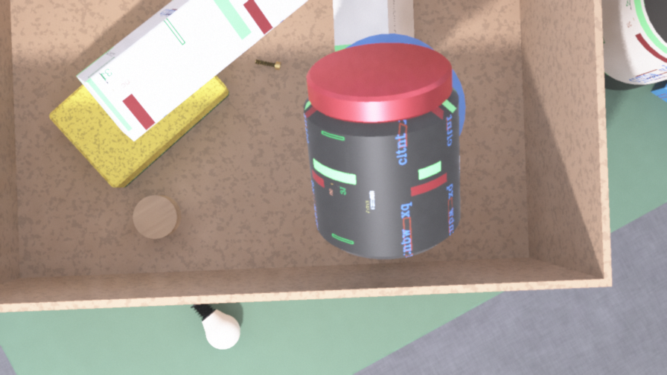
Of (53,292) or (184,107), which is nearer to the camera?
(53,292)

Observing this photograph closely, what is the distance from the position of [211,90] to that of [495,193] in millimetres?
232

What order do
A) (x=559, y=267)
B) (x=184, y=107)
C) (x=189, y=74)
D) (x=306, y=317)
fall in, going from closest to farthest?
(x=189, y=74) → (x=559, y=267) → (x=184, y=107) → (x=306, y=317)

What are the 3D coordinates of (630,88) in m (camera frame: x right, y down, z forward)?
(0.228, -0.076, 0.675)

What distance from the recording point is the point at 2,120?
25.21 inches

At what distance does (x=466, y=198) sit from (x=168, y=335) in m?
0.253

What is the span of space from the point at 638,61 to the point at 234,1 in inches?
10.67

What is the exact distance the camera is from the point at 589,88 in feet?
1.739

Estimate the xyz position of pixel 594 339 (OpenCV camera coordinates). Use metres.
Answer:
(0.476, 0.278, 1.603)

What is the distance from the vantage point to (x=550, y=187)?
620 millimetres

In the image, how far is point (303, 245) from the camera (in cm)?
67.7

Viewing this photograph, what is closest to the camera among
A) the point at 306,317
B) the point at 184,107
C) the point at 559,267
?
the point at 559,267

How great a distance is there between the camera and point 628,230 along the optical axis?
1.607 metres

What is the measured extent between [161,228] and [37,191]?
104mm

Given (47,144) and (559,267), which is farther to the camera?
(47,144)

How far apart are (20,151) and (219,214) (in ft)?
0.518

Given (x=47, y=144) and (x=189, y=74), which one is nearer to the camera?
(x=189, y=74)

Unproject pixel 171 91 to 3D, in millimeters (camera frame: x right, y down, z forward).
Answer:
(-98, -58, 531)

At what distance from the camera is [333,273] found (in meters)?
0.613

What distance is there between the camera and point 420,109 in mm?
453

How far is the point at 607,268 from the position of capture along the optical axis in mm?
518

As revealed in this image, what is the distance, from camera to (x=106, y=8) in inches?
26.42

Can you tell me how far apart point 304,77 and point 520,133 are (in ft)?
0.569
